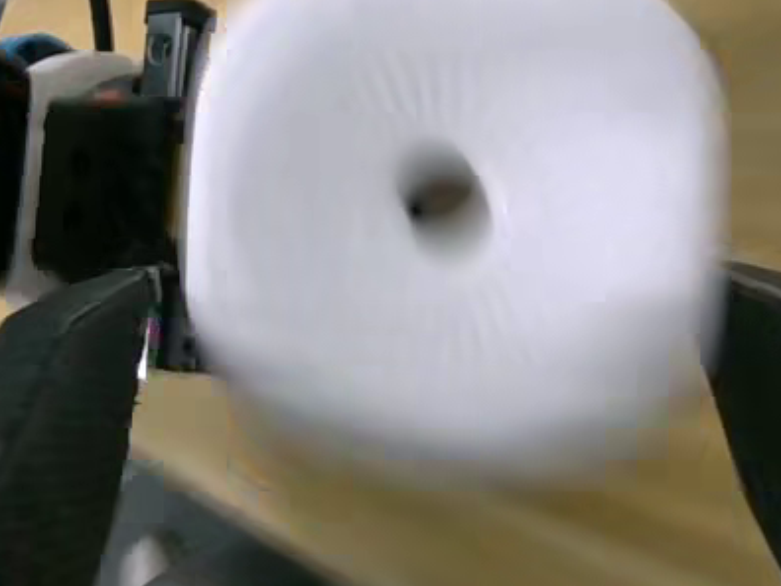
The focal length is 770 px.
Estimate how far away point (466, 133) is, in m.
0.081
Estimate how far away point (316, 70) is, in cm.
8.2
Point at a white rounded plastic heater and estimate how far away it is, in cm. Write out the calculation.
Position in the image: (421, 186)
Edges: (194, 130), (724, 166)
Size in the image = √((724 - 194)² + (166 - 130)²) = 531 px
Physical size ≈ 5.7 cm
Distance = focal length × physical size / size in the image = 770 × 5.7 / 531 = 8.3 cm
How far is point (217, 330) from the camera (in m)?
0.084
